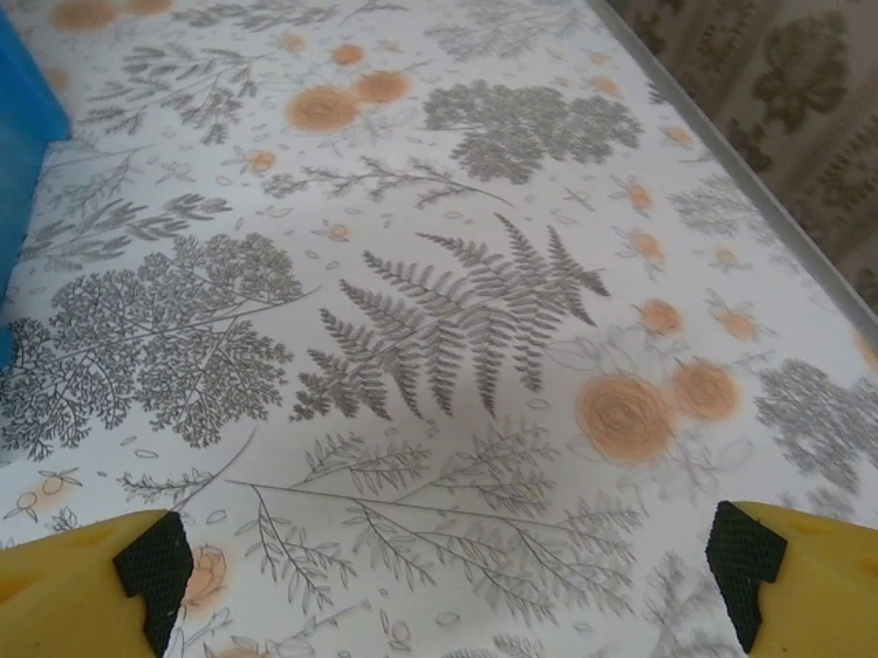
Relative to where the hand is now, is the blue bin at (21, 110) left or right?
left

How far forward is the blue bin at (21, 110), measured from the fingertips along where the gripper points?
217 mm

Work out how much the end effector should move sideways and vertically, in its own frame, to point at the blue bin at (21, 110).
left by 209 mm, up by 59 mm

